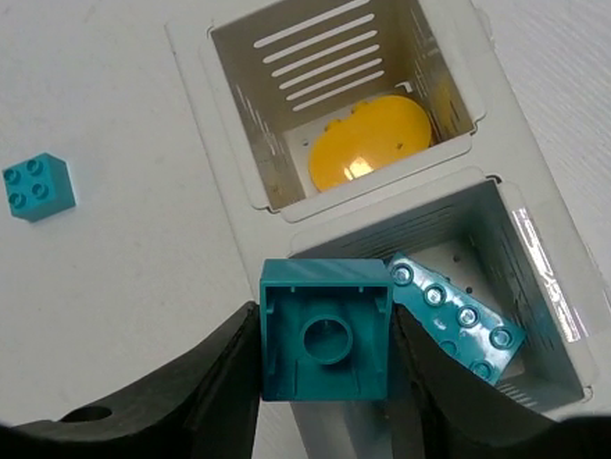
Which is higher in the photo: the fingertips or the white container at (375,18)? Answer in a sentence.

In the photo, the white container at (375,18) appears higher than the fingertips.

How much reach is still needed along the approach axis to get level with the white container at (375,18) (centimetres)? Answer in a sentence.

The gripper's remaining advance to be level with the white container at (375,18) is 14.1 cm.

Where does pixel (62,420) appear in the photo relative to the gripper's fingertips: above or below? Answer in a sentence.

In the photo, pixel (62,420) is below the gripper's fingertips.

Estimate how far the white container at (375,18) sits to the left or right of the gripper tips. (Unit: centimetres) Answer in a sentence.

I need to move sideways to line up with the white container at (375,18), and the move is 1.6 cm to the right.

